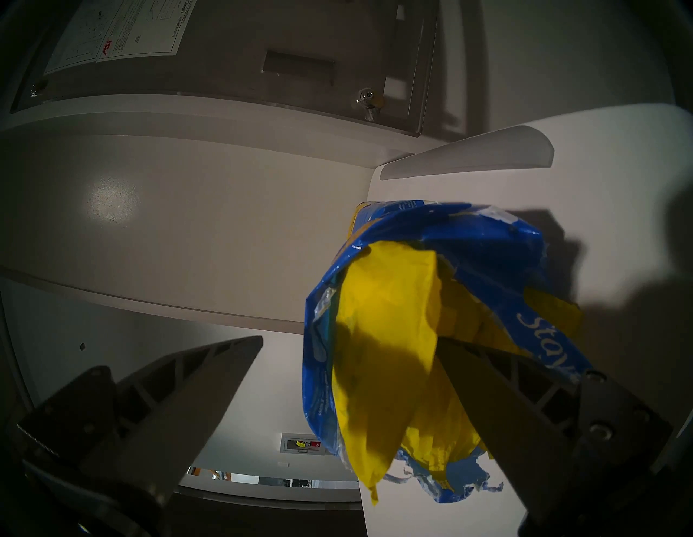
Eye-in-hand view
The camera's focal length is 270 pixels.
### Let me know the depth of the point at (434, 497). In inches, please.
4.1 inches.

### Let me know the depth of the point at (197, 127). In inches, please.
18.1 inches.

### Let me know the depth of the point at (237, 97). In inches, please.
10.9 inches.

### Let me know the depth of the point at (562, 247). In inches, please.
4.8 inches.

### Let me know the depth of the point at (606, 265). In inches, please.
3.8 inches.

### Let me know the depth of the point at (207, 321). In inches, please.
27.3 inches.

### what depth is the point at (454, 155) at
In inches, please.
9.5 inches.

